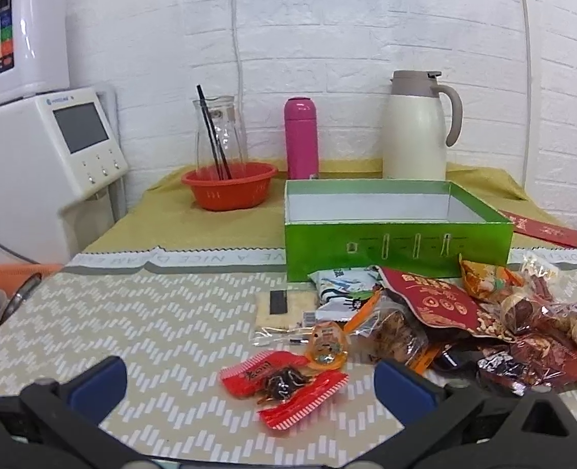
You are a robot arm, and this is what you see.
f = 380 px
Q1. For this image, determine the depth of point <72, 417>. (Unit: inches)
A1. 2.6 inches from the camera.

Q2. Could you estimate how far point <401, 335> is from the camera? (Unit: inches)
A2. It's about 10.9 inches away.

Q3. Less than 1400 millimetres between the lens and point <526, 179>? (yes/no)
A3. Yes

